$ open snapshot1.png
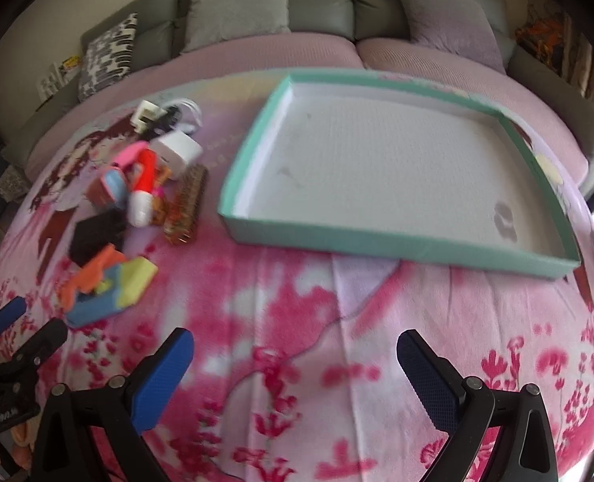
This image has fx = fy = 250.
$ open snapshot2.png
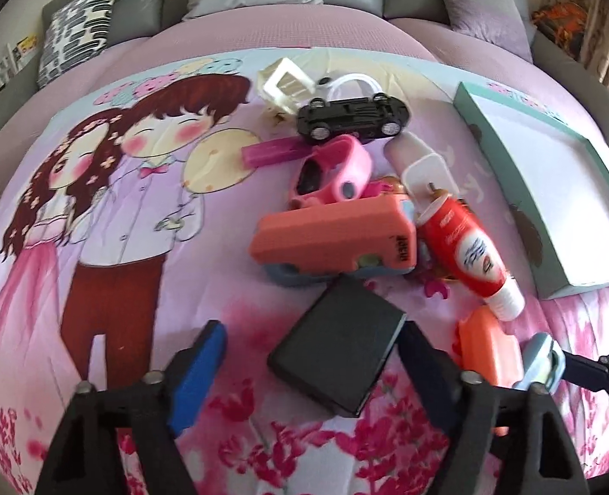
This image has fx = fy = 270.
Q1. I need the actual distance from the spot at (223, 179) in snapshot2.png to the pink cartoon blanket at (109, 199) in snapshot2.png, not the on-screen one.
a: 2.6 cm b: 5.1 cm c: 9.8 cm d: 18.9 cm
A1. c

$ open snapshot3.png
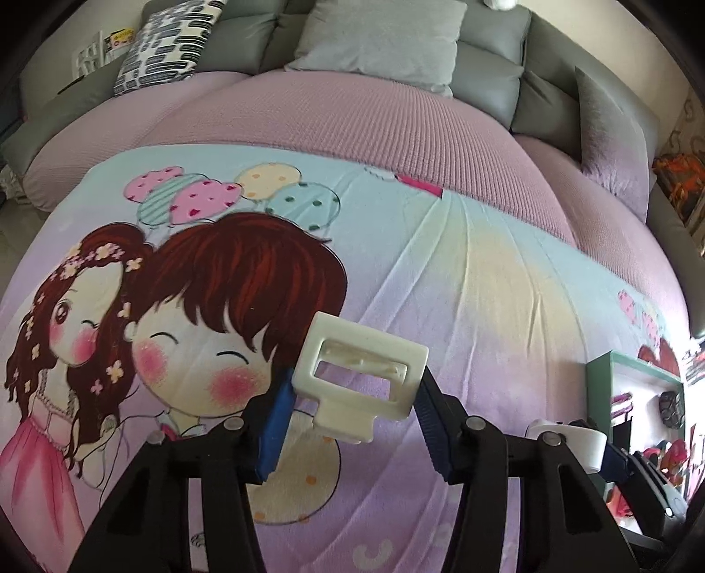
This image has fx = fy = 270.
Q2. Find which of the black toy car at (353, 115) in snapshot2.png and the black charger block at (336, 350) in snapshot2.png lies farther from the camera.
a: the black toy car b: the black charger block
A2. a

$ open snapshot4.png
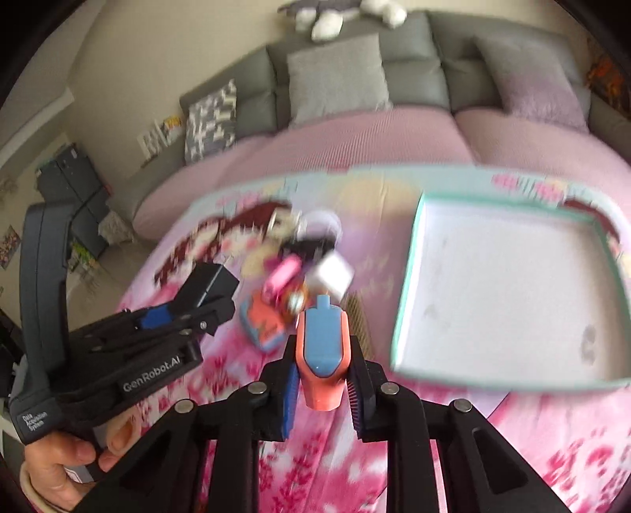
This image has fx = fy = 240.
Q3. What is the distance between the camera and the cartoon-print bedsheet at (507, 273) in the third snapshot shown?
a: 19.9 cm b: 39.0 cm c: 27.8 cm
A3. a

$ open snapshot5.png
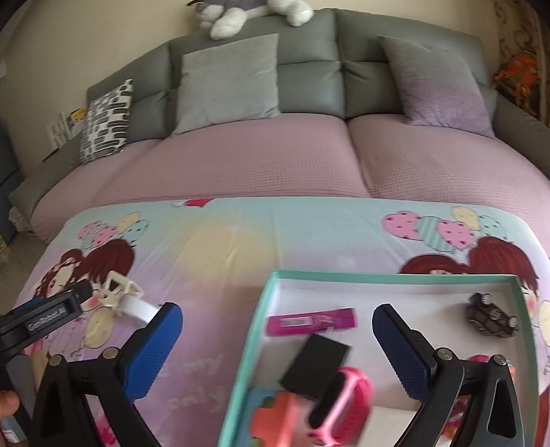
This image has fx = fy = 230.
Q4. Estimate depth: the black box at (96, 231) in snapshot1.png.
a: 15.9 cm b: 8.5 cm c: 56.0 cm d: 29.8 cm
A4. a

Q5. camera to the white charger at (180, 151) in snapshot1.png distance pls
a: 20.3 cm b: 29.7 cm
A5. a

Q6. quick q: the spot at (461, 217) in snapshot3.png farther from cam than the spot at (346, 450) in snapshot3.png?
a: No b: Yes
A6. b

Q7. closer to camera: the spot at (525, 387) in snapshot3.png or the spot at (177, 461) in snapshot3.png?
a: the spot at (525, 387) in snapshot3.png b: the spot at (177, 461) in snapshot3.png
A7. b

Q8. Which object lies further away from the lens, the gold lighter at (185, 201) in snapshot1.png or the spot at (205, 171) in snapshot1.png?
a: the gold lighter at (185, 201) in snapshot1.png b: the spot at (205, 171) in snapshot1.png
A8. b

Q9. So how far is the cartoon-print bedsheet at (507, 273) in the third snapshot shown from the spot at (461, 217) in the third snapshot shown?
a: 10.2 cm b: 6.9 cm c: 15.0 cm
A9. b

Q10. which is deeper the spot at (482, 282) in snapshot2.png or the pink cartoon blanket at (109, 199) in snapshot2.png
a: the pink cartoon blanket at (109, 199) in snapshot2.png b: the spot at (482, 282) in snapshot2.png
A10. a

